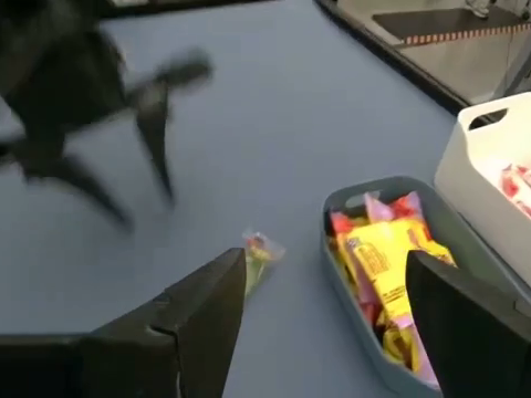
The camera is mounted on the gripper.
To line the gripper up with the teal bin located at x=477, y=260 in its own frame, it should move 121 mm right and 77 mm down.
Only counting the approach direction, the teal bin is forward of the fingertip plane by 133 mm.
